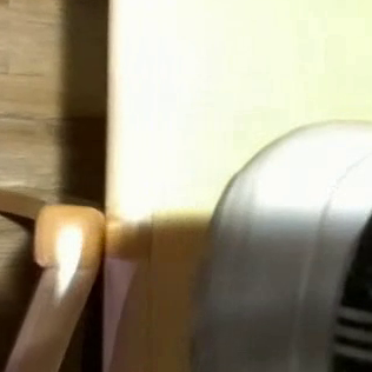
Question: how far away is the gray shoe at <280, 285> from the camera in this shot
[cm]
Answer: I'd say 16.6 cm.

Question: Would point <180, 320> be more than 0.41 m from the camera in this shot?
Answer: yes

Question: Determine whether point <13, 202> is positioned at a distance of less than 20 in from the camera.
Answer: no

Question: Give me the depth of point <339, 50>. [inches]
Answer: 24.3 in from the camera.

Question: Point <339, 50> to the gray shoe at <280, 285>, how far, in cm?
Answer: approx 47.4 cm

